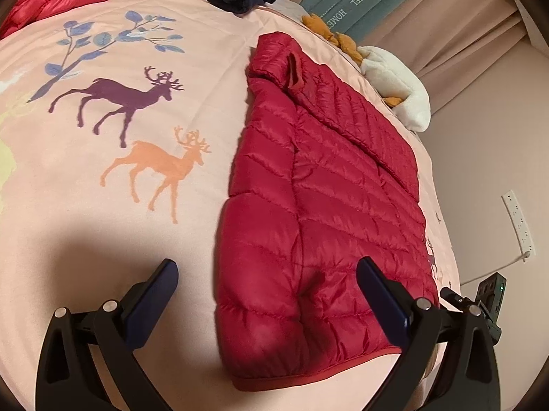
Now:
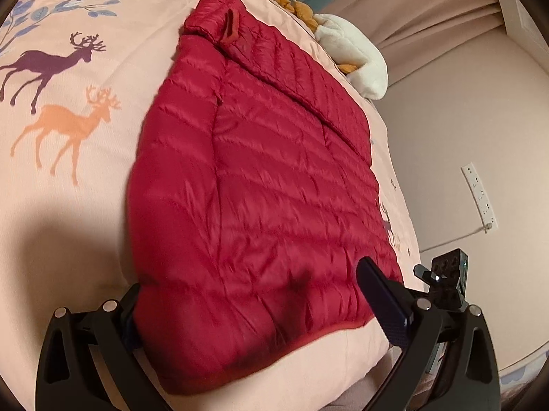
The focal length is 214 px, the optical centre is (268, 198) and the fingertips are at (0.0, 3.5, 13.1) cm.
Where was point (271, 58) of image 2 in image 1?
[332, 103]
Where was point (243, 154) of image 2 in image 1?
[318, 200]
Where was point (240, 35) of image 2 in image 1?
[305, 82]
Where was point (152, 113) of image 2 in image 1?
[241, 160]
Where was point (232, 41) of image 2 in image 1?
[299, 88]
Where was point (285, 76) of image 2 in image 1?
[345, 121]
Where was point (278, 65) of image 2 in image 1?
[339, 109]
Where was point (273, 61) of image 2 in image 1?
[334, 106]
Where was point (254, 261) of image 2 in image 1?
[327, 292]
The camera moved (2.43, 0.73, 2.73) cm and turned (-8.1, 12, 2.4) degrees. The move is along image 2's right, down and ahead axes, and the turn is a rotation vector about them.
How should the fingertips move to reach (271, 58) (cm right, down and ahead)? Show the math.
In image 1: (332, 103)
Lens distortion: too large to triangulate
Estimated depth ≈ 23.5 cm
Right of the camera ≈ 0.3 cm
Down from the camera ≈ -18.2 cm
From the fingertips = (right, down, depth) - fingertips = (0.3, -18.2, 23.5) - (0.0, 3.5, 13.1) = (0.3, -21.7, 10.4) cm
Between the fingers? no
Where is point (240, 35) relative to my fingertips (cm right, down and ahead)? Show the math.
In image 1: (305, 82)
Lens distortion: too large to triangulate
Estimated depth ≈ 20.3 cm
Right of the camera ≈ -3.4 cm
Down from the camera ≈ -19.8 cm
From the fingertips = (right, down, depth) - fingertips = (-3.4, -19.8, 20.3) - (0.0, 3.5, 13.1) = (-3.4, -23.3, 7.2) cm
Between the fingers? no
